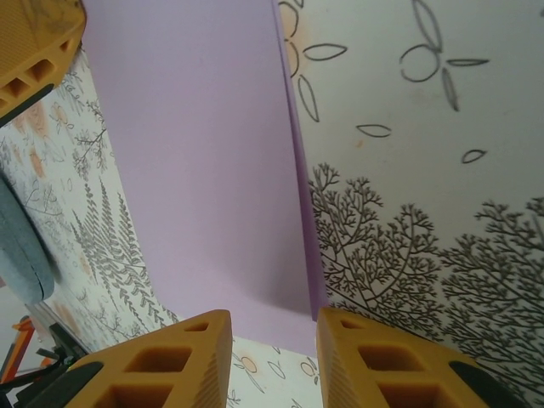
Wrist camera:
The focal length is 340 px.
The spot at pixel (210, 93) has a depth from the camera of 3.9 in.
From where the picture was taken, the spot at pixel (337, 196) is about 3.2 in away.
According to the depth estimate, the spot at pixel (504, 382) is 2.8 in from the camera.
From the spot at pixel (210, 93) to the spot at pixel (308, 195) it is 1.7 in.
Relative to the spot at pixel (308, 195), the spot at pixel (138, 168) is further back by 2.2 in.
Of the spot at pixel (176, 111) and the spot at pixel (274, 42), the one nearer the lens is the spot at pixel (274, 42).
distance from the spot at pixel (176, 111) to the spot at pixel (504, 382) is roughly 4.5 in
